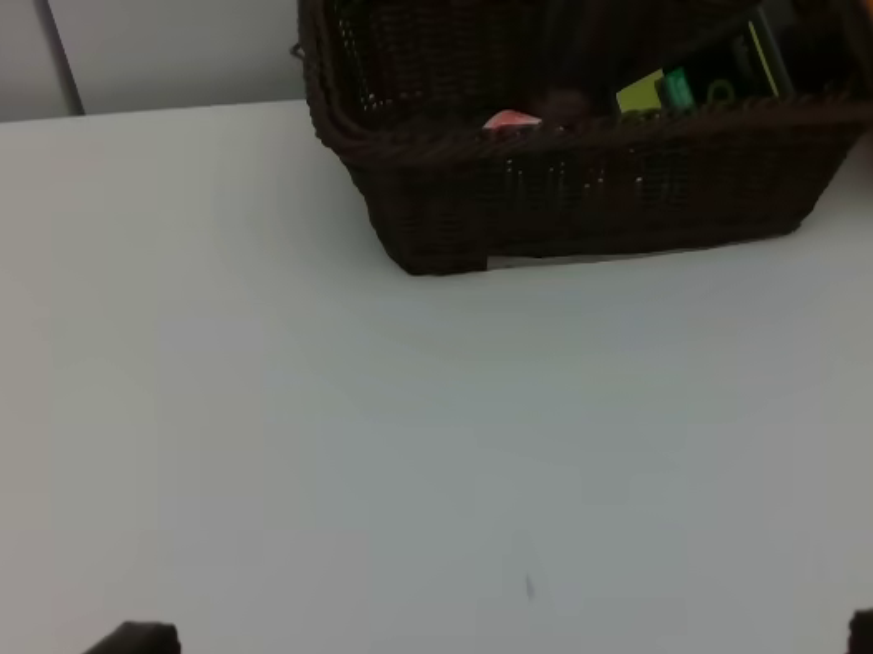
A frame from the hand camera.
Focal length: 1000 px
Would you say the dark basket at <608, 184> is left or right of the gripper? right
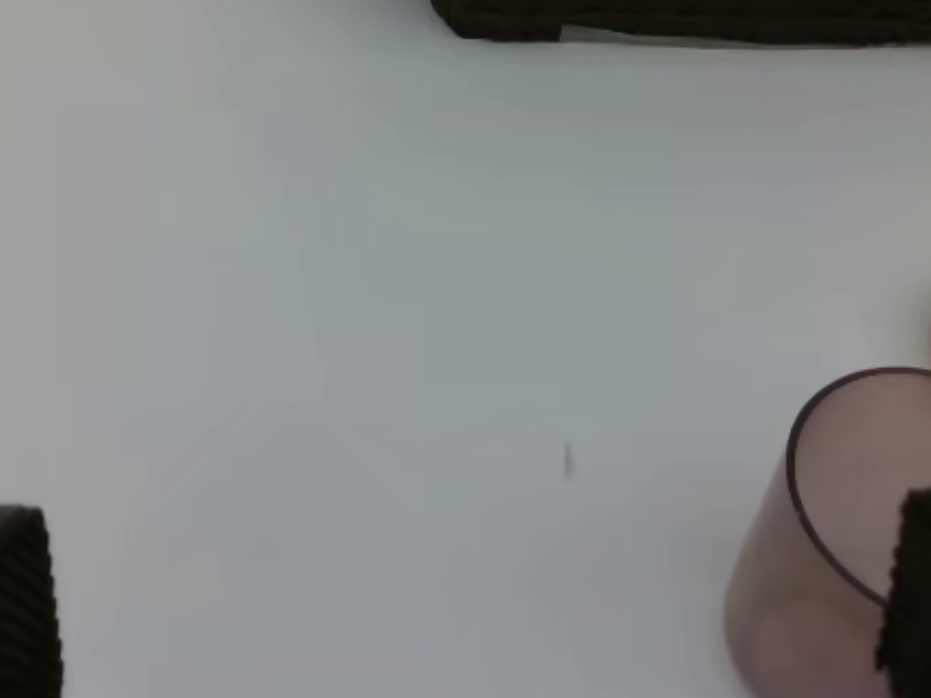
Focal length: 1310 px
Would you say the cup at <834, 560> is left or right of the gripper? right
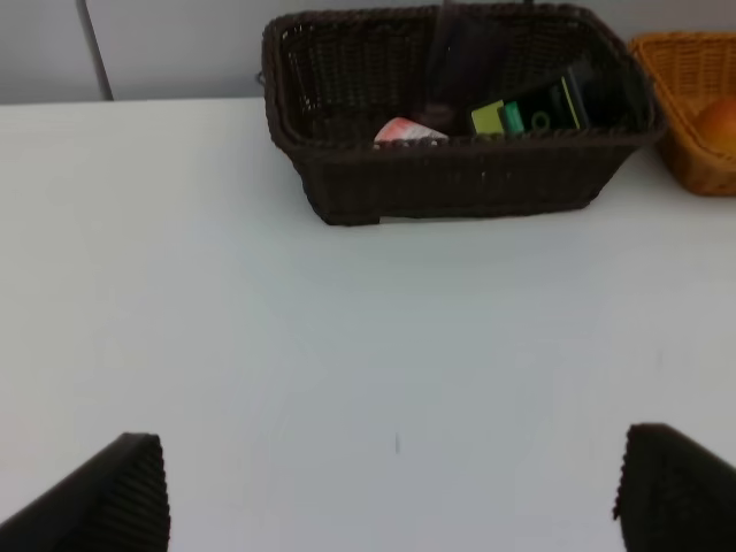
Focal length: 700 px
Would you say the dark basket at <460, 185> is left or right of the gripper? right
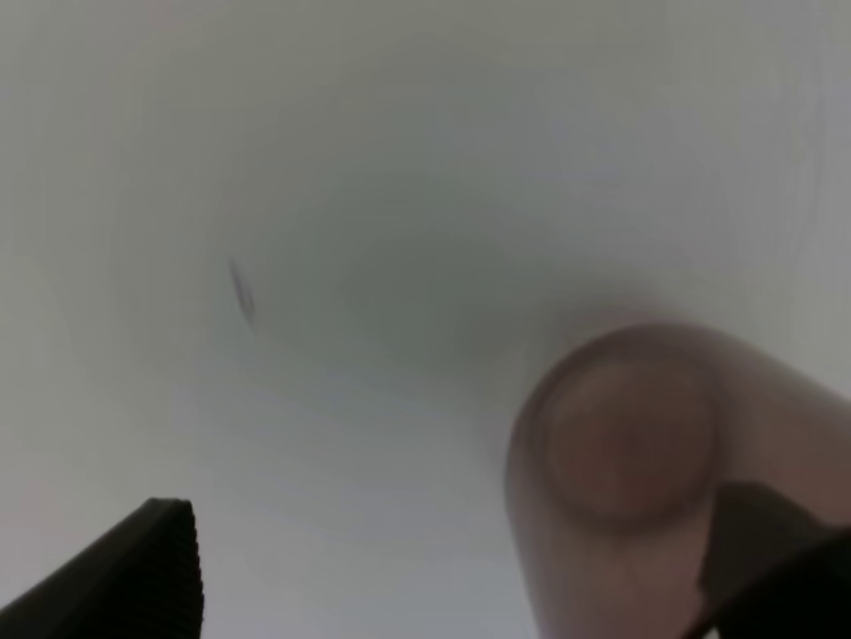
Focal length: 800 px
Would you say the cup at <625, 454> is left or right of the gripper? right
